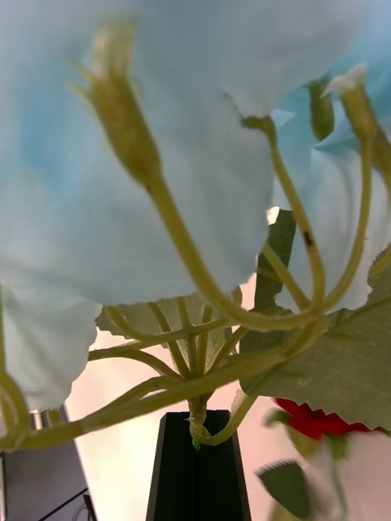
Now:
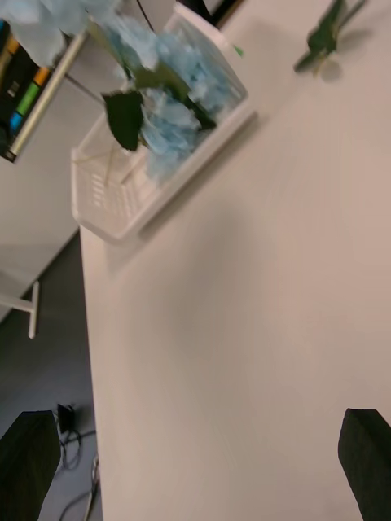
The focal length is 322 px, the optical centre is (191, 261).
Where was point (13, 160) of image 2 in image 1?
out of view
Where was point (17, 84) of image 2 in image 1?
out of view
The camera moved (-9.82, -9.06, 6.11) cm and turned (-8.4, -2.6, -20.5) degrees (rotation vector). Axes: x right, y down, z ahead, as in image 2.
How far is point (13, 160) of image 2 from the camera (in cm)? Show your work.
In image 1: out of view, so can't triangulate
Depth ≈ 162.8 cm
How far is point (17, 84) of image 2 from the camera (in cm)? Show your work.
In image 1: out of view, so can't triangulate
Depth ≈ 153.5 cm
